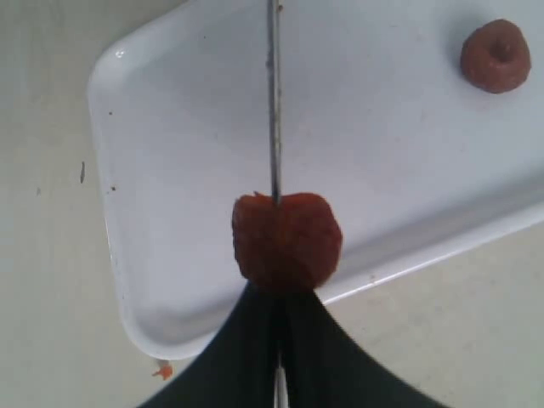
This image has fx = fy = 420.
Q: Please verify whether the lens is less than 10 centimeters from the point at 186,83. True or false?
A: False
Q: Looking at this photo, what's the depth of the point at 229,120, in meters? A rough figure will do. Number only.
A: 0.23
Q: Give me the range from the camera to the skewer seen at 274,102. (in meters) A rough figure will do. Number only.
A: 0.22
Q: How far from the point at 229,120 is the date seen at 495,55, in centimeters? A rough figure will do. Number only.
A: 13
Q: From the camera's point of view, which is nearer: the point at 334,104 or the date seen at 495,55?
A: date seen at 495,55
